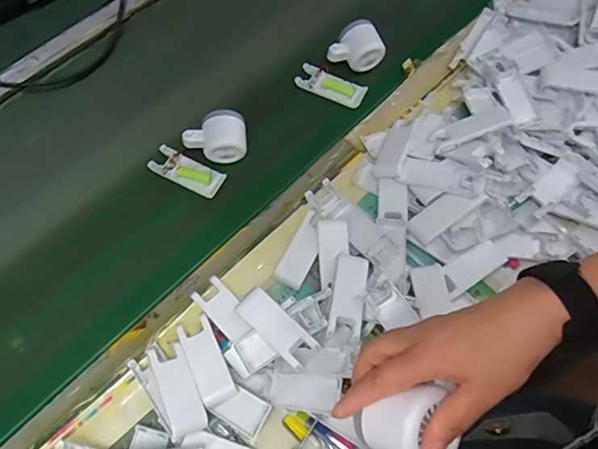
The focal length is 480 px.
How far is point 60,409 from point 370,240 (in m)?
0.409

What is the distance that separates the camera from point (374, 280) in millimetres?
572

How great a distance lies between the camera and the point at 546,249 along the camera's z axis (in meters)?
0.604

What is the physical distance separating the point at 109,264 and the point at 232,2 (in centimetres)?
45.6

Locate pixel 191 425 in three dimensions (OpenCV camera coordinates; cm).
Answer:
(-11.4, 21.4, 50.6)

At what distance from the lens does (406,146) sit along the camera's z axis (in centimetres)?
63.4

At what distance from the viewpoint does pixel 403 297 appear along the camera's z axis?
1.792 feet

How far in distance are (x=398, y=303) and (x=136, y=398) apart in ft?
1.035

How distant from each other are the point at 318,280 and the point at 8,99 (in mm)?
535

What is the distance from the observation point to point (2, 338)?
68.4cm

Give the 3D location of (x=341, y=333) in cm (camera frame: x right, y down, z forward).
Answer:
(5.1, 13.0, 57.0)

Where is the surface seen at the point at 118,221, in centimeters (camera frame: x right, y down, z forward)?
(-29.6, -0.5, 78.1)

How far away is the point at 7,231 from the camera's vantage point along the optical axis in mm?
716

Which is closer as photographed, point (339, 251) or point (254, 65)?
point (339, 251)

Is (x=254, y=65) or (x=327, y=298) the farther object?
(x=254, y=65)

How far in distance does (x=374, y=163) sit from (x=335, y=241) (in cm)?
13.0

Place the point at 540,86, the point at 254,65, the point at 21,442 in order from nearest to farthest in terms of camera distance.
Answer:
the point at 21,442 → the point at 540,86 → the point at 254,65

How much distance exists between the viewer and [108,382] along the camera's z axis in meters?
0.546

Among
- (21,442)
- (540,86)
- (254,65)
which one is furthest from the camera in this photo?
(254,65)

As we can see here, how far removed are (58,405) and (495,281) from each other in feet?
1.771

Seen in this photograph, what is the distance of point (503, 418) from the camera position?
0.371 m

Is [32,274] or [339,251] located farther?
[32,274]

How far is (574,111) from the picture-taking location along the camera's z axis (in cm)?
65.0
